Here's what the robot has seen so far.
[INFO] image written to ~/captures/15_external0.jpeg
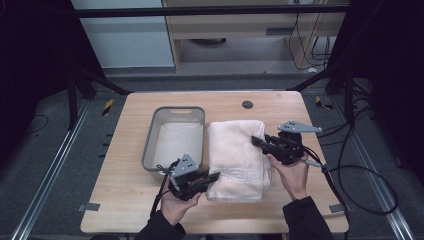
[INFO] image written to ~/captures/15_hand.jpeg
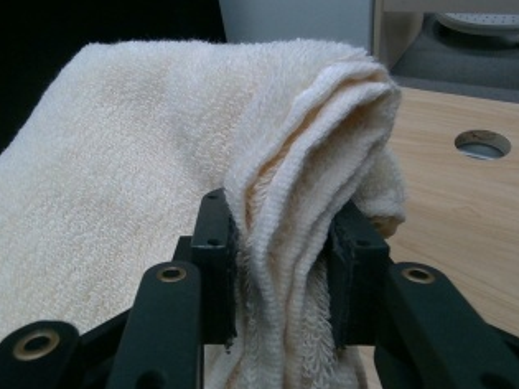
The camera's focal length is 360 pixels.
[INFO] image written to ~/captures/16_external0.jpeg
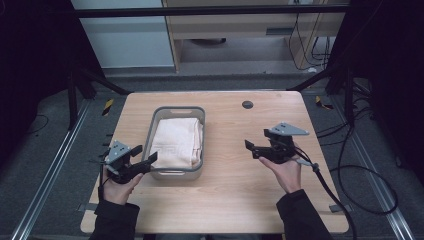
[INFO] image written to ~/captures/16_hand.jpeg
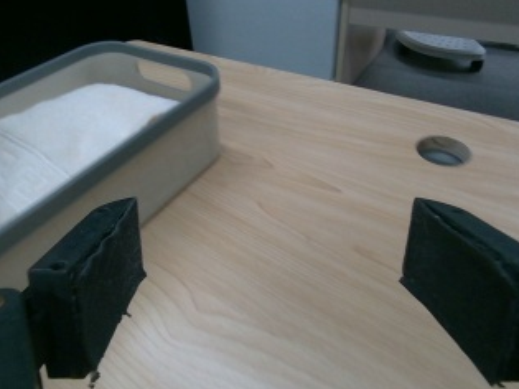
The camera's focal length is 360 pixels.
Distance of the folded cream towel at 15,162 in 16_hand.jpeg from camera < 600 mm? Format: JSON {"answer": true}
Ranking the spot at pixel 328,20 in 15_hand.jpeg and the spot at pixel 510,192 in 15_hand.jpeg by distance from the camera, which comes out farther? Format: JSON {"answer": "spot at pixel 328,20 in 15_hand.jpeg"}
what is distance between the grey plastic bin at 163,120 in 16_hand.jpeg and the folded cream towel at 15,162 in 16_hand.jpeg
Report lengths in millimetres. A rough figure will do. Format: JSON {"answer_mm": 131}
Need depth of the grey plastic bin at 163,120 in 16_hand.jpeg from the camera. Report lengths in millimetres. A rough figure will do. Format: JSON {"answer_mm": 270}
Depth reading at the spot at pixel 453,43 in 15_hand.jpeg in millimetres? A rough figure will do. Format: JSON {"answer_mm": 1636}
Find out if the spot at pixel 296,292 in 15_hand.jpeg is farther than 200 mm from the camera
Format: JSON {"answer": false}
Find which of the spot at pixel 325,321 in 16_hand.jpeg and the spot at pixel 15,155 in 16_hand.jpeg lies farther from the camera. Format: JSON {"answer": "spot at pixel 15,155 in 16_hand.jpeg"}
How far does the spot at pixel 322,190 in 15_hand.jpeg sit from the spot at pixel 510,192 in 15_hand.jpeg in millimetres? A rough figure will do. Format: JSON {"answer_mm": 323}
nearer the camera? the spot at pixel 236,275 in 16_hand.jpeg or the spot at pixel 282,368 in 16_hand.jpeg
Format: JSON {"answer": "spot at pixel 282,368 in 16_hand.jpeg"}
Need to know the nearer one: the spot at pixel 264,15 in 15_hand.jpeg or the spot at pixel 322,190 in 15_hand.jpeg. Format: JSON {"answer": "spot at pixel 322,190 in 15_hand.jpeg"}
